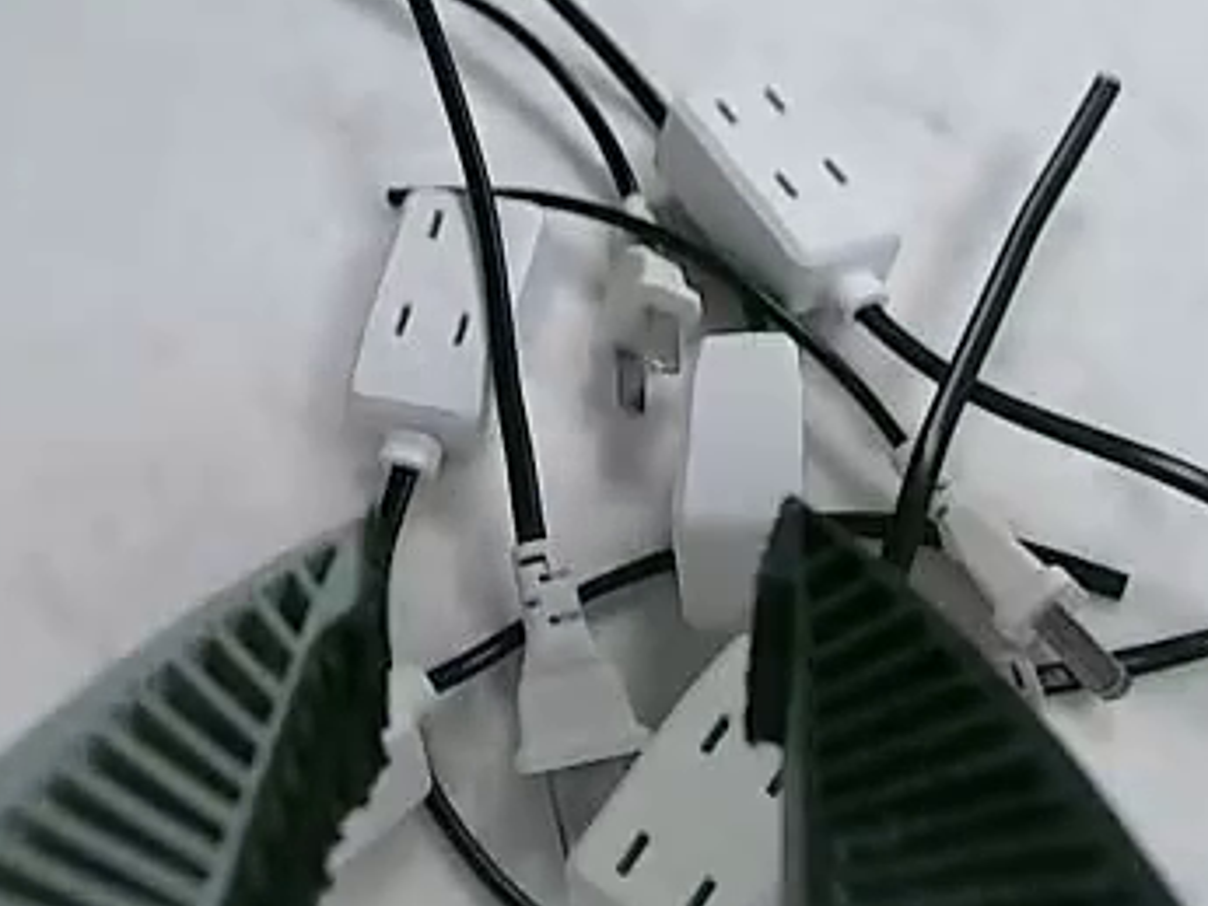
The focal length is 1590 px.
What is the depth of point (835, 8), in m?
0.32
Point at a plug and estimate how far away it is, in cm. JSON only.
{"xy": [761, 176], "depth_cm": 28.3}
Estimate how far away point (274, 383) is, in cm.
29.4
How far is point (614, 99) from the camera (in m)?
0.32
